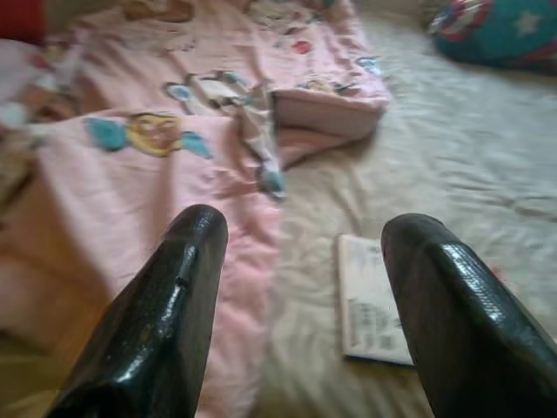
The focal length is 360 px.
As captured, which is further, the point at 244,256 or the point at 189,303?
the point at 244,256

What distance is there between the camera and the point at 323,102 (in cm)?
55.1

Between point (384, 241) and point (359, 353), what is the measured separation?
268 mm

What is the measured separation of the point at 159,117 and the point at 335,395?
36.5 cm

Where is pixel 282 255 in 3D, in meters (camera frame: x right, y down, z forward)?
(0.003, 0.053, 0.410)

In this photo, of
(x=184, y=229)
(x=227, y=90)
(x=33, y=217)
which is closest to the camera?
(x=184, y=229)

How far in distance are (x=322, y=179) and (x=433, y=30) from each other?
932 millimetres

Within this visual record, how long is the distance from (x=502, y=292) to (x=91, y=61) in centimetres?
70.5

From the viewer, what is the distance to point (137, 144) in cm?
39.6

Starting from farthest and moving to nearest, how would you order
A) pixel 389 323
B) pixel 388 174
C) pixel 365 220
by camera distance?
pixel 388 174 > pixel 365 220 > pixel 389 323

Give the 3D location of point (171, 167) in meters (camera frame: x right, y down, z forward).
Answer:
(-0.121, -0.047, 0.391)

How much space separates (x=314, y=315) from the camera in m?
0.363

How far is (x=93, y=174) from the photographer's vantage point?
34.2 cm

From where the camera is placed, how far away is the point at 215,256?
9.1 centimetres

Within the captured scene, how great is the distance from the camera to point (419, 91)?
87.0 cm

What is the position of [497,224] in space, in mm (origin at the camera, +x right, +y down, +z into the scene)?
(341, 22, 547)

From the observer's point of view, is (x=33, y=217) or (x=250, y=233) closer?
(x=33, y=217)

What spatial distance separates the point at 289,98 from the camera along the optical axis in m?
0.534

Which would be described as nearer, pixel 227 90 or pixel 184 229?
pixel 184 229

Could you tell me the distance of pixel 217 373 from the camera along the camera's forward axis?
0.949 feet

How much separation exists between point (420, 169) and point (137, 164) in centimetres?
46.6

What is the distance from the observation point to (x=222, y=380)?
0.287m

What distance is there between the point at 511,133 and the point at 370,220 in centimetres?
56.2
